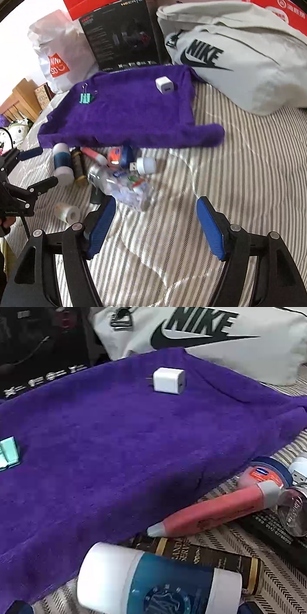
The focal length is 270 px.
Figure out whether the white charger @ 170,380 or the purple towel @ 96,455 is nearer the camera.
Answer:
the purple towel
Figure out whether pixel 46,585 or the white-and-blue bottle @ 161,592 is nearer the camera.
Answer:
the white-and-blue bottle @ 161,592
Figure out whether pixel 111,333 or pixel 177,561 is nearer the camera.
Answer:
pixel 177,561
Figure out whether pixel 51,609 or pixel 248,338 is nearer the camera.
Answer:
pixel 51,609
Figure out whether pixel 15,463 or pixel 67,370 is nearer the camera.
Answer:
pixel 15,463
